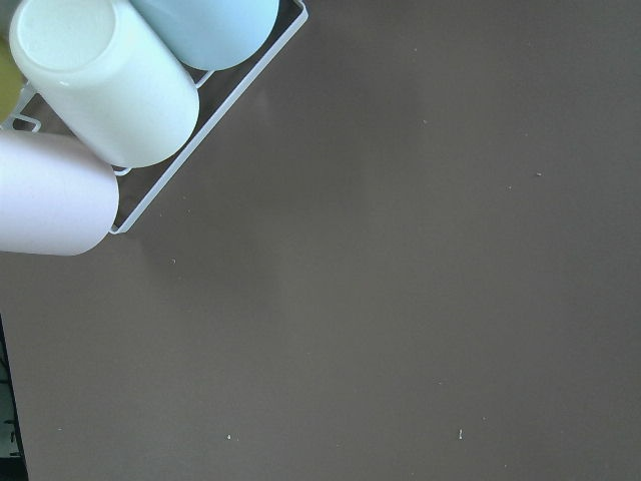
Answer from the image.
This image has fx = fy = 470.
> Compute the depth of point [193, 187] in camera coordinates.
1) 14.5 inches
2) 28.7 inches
1
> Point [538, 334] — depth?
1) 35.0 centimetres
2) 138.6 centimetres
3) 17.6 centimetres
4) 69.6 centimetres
1
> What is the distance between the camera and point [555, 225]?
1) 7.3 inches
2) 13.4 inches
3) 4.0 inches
2
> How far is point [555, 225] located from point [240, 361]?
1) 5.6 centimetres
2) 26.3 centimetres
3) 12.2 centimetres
2
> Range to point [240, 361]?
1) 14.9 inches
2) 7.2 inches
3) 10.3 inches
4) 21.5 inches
1
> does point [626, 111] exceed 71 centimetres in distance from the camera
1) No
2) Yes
1
